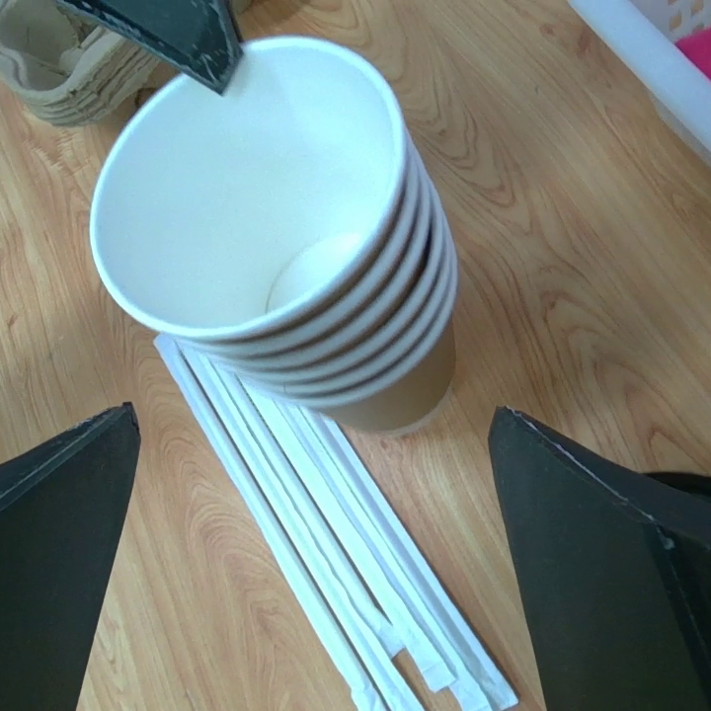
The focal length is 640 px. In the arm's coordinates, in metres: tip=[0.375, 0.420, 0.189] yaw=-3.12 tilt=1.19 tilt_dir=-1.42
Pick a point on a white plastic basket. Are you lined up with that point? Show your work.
White plastic basket: at (709, 131)
Where the gripper would land, going straight down: (430, 484)
Gap right in the image ≈ 0.109 m
Gap up in the image ≈ 0.092 m
Image right, in the arm's axes = (cos(yaw), sin(yaw)) = (cos(-3.12), sin(-3.12)) = (-1.000, -0.022)
Image up, in the arm's axes = (-sin(yaw), cos(yaw)) = (0.022, -1.000)
Move = gap right × image right + gap up × image up = 0.109 × (-1.000, -0.022) + 0.092 × (0.022, -1.000) = (-0.107, -0.094) m
Target = tip + move = (0.375, 0.420) + (-0.107, -0.094) = (0.268, 0.326) m
Distance to move = √((-0.107)² + (-0.094)²) = 0.142 m
Lined up (within 0.02 m)? 0.142 ≥ 0.02, so no
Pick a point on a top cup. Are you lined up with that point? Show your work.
Top cup: at (253, 179)
Where the gripper would land, going straight down: (430, 484)
Gap right in the image ≈ -0.028 m
Gap up in the image ≈ 0.088 m
Image right, in the arm's axes = (cos(yaw), sin(yaw)) = (cos(-3.12), sin(-3.12)) = (-1.000, -0.022)
Image up, in the arm's axes = (-sin(yaw), cos(yaw)) = (0.022, -1.000)
Move = gap right × image right + gap up × image up = -0.028 × (-1.000, -0.022) + 0.088 × (0.022, -1.000) = (0.030, -0.087) m
Target = tip + move = (0.375, 0.420) + (0.030, -0.087) = (0.405, 0.333) m
Distance to move = √(0.030² + (-0.087)²) = 0.092 m
Lined up (within 0.02 m)? 0.092 ≥ 0.02, so no
